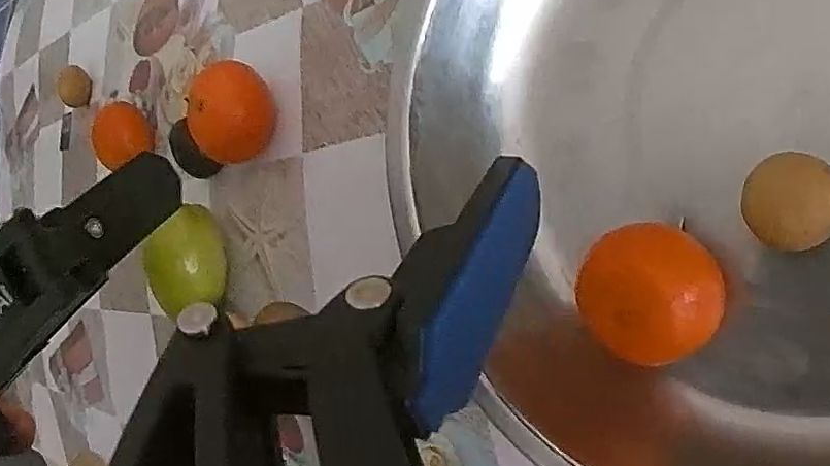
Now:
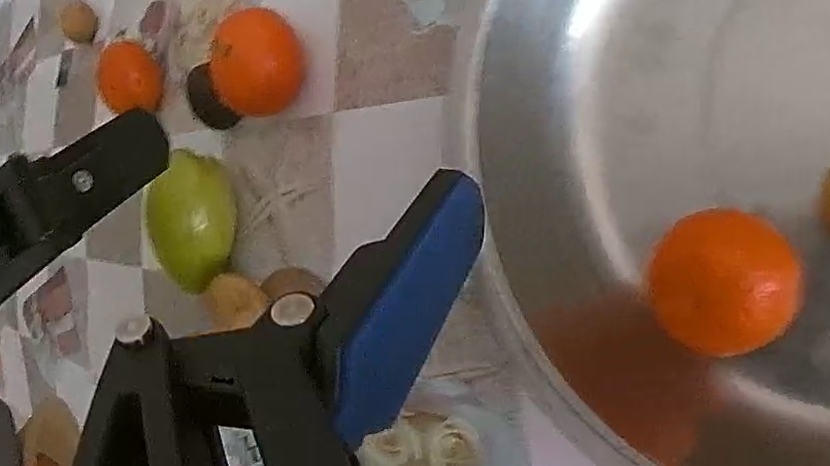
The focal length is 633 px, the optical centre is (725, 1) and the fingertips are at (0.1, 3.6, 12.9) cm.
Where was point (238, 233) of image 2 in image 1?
[229, 273]
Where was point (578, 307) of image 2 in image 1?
[520, 325]
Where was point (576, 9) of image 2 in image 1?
[502, 39]
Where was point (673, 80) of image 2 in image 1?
[601, 101]
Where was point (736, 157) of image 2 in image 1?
[665, 171]
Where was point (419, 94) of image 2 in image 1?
[374, 130]
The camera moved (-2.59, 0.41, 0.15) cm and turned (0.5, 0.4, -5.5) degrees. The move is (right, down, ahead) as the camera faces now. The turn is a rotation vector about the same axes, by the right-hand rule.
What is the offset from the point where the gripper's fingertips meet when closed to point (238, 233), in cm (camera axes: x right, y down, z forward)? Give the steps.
Same point in image 1: (229, 273)
Lens distortion: too large to triangulate
Estimated depth ~ 17.6 cm
Right of the camera ~ -18.5 cm
Down from the camera ~ 8.8 cm
From the fingertips = (right, down, depth) - fingertips = (-18.5, 8.8, 17.6) - (0.1, 3.6, 12.9) = (-18.6, 5.2, 4.7) cm
Would closing now pinch that exact spot? no
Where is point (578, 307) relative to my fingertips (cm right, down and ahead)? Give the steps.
Same point in image 1: (520, 325)
Lens distortion: too large to triangulate
Estimated depth ~ 14.4 cm
Right of the camera ~ -3.7 cm
Down from the camera ~ 7.7 cm
From the fingertips = (right, down, depth) - fingertips = (-3.7, 7.7, 14.4) - (0.1, 3.6, 12.9) = (-3.8, 4.1, 1.5) cm
Would closing now pinch that exact spot? no
